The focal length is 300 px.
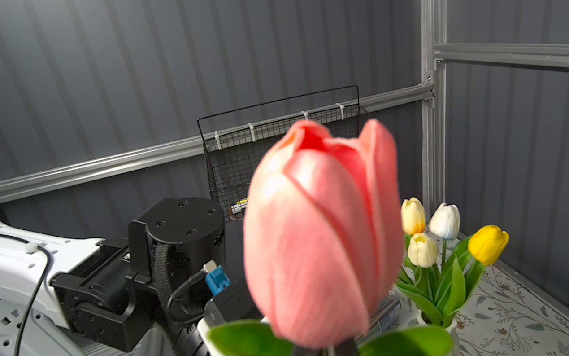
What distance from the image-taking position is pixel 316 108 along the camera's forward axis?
2.268 feet

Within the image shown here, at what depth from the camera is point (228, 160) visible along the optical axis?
683 millimetres

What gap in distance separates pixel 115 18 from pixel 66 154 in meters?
0.252

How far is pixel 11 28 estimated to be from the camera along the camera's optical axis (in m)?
0.538

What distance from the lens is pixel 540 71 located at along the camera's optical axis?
46.3 centimetres

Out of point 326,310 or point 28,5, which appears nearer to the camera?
point 326,310

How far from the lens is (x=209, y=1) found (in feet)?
1.882

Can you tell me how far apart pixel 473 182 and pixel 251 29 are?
619mm

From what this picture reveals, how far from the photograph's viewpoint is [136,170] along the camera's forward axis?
0.655 m

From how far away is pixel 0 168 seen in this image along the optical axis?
0.610 meters

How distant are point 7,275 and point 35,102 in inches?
14.73

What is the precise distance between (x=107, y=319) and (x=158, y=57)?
0.459 meters

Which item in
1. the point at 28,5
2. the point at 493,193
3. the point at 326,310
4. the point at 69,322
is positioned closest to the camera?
the point at 326,310

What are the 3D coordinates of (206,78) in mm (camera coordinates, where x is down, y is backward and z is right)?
(-189, -623, -153)

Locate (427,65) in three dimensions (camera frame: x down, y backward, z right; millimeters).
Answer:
(-267, -702, 362)

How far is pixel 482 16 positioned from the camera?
53.8 centimetres

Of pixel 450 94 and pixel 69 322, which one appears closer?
pixel 69 322

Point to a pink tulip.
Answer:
(320,240)
